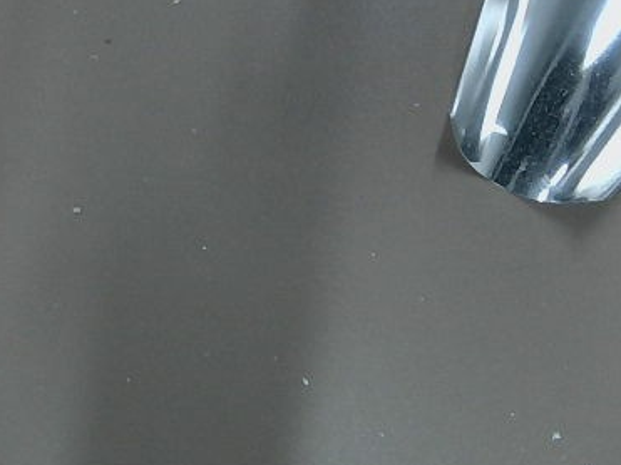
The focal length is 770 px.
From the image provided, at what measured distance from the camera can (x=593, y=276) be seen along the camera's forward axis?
30.7cm

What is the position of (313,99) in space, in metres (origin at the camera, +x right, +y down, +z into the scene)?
(0.001, -0.054, 0.311)

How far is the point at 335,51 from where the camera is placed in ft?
1.02

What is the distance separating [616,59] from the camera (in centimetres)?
28.0

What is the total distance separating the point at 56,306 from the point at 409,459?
0.506ft

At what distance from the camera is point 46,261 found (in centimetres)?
32.0

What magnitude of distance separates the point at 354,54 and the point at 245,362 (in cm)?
13.2

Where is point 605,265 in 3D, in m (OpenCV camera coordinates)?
(0.117, 0.013, 0.306)

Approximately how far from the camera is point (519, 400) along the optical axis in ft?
1.02

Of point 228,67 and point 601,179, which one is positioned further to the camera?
point 228,67

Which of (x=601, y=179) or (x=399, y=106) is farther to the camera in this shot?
(x=399, y=106)

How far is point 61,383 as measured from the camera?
322mm

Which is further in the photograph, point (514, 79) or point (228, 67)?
point (228, 67)

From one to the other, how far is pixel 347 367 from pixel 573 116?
13.1cm

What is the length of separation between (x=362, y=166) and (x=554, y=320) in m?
0.10

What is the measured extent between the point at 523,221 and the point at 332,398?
10.4cm

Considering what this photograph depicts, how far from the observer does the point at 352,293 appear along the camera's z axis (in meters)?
0.31

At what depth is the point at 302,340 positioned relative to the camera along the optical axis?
315 millimetres

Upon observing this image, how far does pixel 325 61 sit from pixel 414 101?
0.130 feet

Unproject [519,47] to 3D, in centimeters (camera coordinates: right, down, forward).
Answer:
(7.9, -6.9, 28.4)

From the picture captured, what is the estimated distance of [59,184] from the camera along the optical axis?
31.9 centimetres
